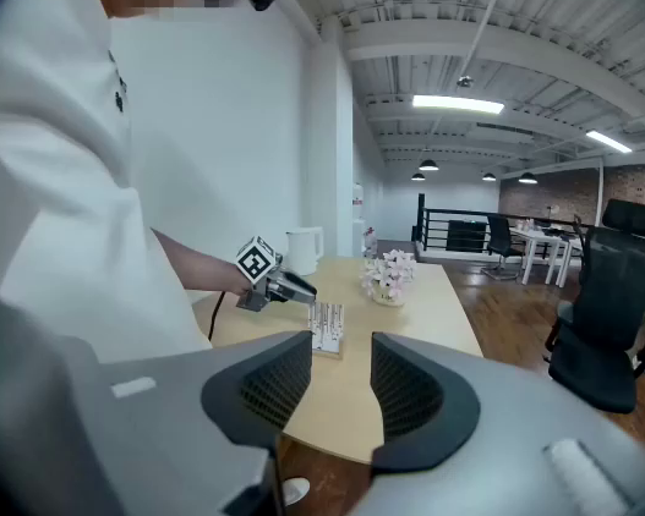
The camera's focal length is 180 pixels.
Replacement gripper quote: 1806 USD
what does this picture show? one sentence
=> A wrist-camera view of a person in white using a hand-held gripper at a light wood table in an office.
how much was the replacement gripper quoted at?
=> The replacement gripper was quoted at 1806 USD.
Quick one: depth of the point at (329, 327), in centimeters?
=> Roughly 45 cm.
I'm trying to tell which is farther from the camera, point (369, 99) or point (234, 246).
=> Point (369, 99), I'd say.
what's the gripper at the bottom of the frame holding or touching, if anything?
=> Nothing, the jaws are open and empty
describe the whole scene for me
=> An open office with a white ceiling, wood floor and black office chairs, with white desks further back. In front is a light wood table with a white kettle, pale pink and white flowers and a small rack of upright pieces. A person in a white top stands on the left, holding a gripper device with a black and white marker cube over the table.
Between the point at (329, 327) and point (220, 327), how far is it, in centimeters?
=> Around 37 cm.
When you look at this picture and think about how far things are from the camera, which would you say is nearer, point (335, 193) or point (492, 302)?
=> Point (335, 193) is closer.
